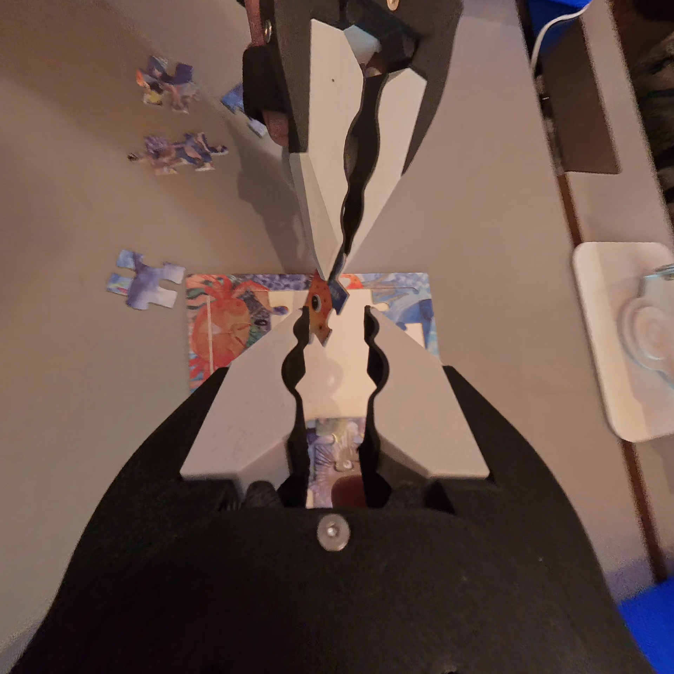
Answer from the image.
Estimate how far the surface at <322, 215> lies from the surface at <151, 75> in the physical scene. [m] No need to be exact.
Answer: Straight line: 0.24 m.
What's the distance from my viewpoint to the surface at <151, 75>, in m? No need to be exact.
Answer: Maybe 0.24 m.
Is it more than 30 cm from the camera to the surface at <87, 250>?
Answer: no
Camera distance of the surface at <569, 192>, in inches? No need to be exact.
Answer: Close to 13 in.
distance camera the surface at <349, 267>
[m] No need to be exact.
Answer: Maybe 0.26 m.
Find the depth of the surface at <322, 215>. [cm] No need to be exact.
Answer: Estimated at 14 cm.
